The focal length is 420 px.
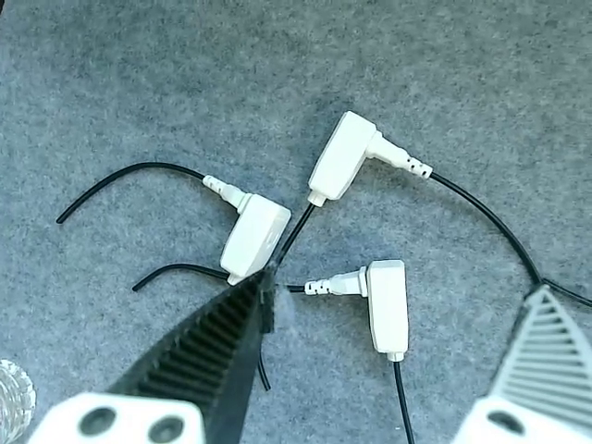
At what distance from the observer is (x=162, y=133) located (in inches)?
11.31

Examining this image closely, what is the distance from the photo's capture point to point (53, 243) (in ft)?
1.005

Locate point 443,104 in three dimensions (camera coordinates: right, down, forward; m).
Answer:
(0.089, -0.071, 0.252)

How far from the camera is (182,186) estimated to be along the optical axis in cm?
28.5

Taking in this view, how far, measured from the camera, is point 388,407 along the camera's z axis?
0.261 m

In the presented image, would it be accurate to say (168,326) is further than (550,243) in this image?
Yes

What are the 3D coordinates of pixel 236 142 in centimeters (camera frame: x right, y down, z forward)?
(-4.0, -5.3, 27.7)

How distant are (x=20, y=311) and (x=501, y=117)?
0.357 metres

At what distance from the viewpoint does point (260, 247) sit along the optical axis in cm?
24.6

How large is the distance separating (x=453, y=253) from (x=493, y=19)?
14.0 cm

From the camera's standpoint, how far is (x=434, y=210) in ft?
0.834

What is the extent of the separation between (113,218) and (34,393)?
144 millimetres

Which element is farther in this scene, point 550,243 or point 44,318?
point 44,318

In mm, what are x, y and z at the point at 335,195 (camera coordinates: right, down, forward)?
(23, -16, 241)

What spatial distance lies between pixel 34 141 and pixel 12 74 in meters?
0.055

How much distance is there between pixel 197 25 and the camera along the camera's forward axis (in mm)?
281

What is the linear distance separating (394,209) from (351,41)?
0.108 meters

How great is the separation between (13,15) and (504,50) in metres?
0.343

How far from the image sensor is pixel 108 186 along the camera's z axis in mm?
296

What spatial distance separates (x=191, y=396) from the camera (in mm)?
83

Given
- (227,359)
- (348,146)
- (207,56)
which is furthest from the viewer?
(207,56)

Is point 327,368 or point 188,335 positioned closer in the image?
point 188,335

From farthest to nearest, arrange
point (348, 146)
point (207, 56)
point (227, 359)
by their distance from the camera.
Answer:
point (207, 56)
point (348, 146)
point (227, 359)
